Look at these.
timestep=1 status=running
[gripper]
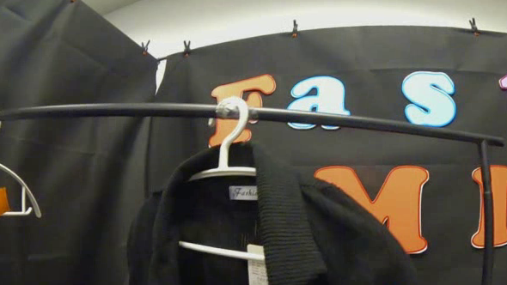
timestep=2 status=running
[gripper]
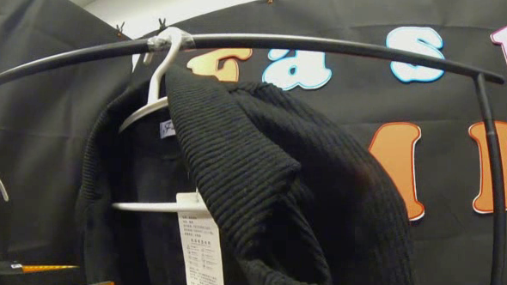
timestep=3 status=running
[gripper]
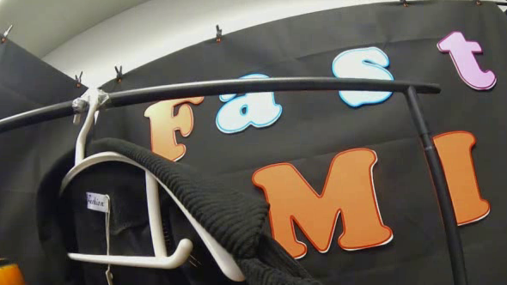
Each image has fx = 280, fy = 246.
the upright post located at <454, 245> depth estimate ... 247 mm
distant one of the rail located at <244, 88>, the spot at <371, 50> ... The spot at <371, 50>
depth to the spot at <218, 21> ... 1812 mm
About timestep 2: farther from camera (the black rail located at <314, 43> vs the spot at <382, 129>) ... The spot at <382, 129>
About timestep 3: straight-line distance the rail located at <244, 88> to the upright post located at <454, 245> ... 337 mm
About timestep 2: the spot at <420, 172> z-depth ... 666 mm
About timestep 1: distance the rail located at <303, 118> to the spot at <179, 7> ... 2332 mm
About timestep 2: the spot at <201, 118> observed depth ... 161 mm
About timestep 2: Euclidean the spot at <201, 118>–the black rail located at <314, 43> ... 193 mm
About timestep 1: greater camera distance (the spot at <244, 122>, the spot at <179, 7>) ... The spot at <179, 7>
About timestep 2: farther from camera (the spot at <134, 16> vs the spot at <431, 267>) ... The spot at <134, 16>
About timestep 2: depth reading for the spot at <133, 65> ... 1342 mm
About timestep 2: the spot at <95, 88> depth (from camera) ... 1128 mm
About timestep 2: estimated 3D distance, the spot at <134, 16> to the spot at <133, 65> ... 856 mm
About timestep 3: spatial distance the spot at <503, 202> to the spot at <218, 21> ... 2011 mm
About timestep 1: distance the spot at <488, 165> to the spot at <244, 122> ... 417 mm
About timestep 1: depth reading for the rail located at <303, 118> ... 353 mm
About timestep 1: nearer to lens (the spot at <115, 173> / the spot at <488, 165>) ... The spot at <488, 165>
